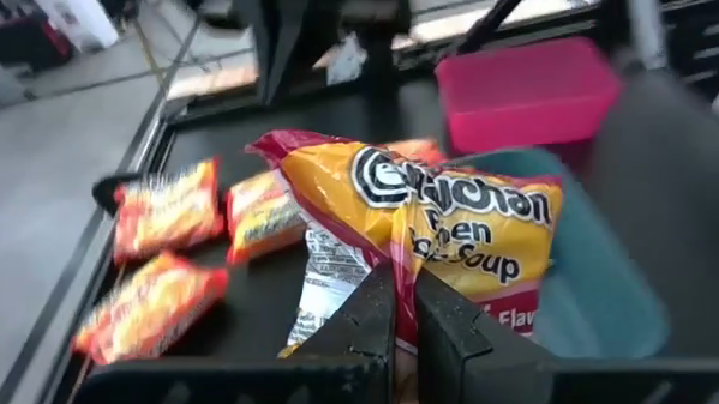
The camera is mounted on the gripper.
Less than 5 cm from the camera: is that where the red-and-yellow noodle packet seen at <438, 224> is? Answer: no
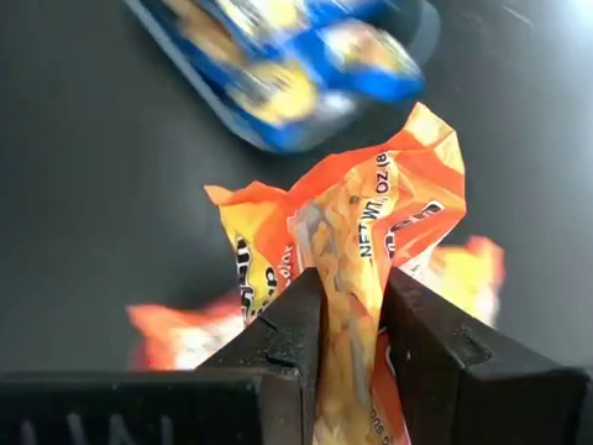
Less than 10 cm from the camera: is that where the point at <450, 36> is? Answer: no
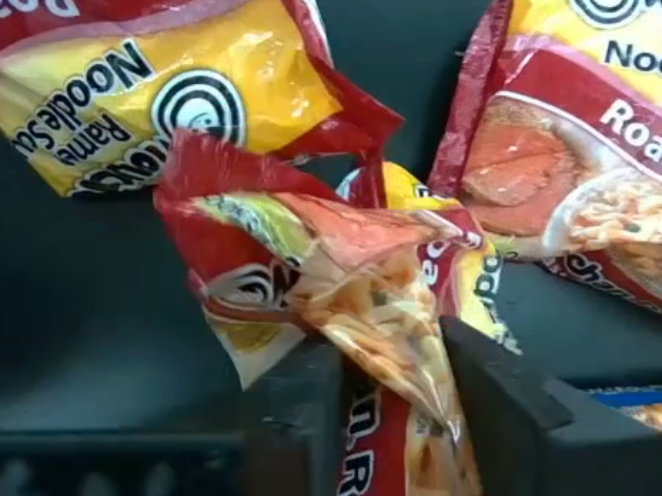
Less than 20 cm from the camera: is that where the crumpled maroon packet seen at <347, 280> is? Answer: yes
